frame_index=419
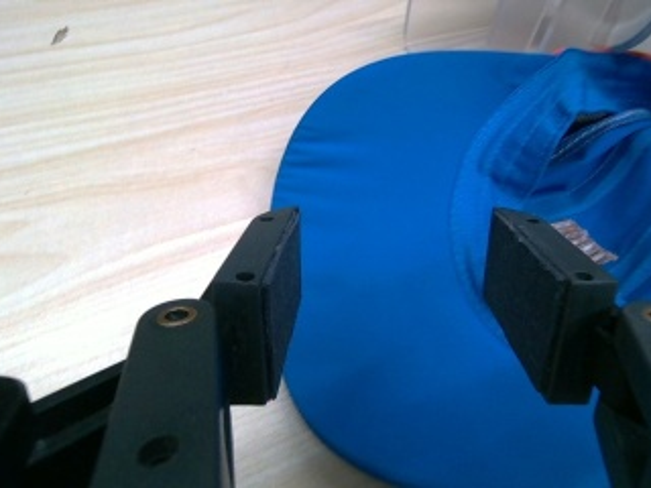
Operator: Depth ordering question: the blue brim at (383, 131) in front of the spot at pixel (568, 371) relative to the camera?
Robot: nope
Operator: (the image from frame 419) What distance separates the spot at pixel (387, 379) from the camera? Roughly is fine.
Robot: 13 cm, roughly.
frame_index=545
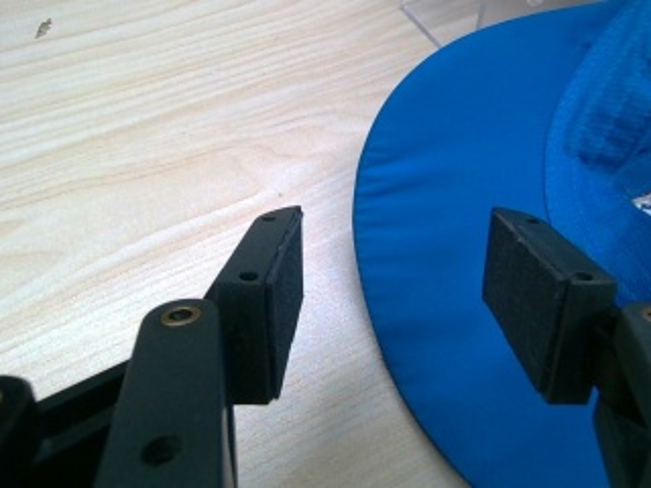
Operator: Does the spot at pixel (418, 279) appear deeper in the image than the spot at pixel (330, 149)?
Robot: nope
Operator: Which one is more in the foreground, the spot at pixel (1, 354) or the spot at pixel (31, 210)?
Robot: The spot at pixel (1, 354) is nearer the lens.
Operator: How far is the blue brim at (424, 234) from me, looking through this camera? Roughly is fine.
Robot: I'd say 15 cm.
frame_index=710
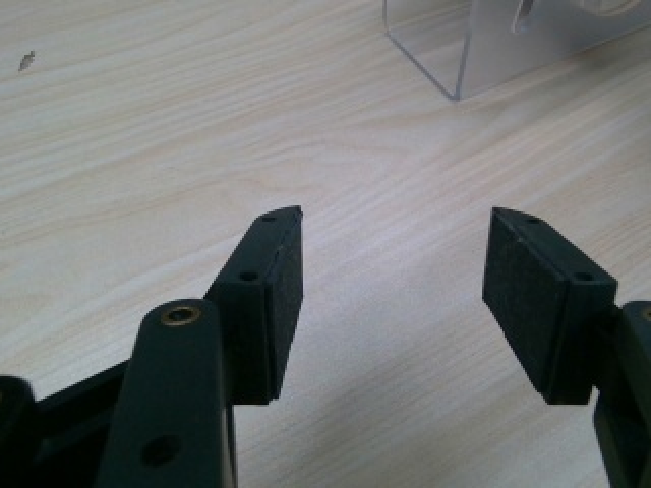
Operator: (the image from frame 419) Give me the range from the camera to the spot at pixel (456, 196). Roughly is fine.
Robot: Maybe 17 cm.
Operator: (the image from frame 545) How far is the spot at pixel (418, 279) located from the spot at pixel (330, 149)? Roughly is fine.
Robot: Roughly 7 cm.
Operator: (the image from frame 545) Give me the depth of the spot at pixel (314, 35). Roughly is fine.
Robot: Roughly 22 cm.
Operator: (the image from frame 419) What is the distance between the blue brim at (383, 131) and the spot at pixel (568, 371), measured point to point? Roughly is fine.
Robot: My estimate is 12 cm.
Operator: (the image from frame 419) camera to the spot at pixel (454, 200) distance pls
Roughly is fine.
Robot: That's 17 cm.
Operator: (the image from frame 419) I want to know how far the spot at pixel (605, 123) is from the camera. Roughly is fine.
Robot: About 17 cm from the camera.
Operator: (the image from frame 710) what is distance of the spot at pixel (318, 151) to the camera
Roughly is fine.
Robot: The depth is 19 cm.
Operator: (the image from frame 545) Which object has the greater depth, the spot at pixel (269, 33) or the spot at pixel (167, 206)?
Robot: It would be the spot at pixel (269, 33).
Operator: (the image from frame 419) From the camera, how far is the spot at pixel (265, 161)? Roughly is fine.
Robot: Around 20 cm.
